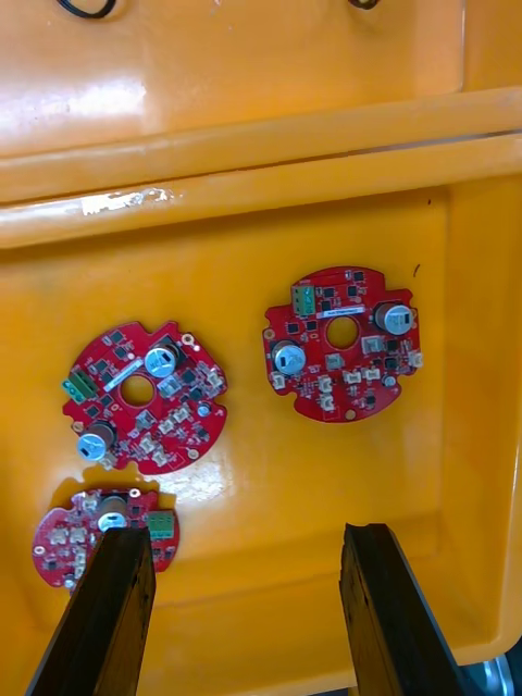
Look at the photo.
[request] Select right or left: which way should the metal cylinder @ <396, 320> move to be centred horizontally in this photo?
1. right
2. left
[reply] 2.
[request] Would you say the metal cylinder is narrower than 3 centimetres?
1. No
2. Yes
[reply] 2.
[request] For the green connector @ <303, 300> to end up at the small red circuit board @ <62, 547>, does it shift right or left?
1. right
2. left
[reply] 2.
[request] Quick one: in the image, is the metal cylinder down or up from the small red circuit board @ <62, 547>?
1. down
2. up
[reply] 2.
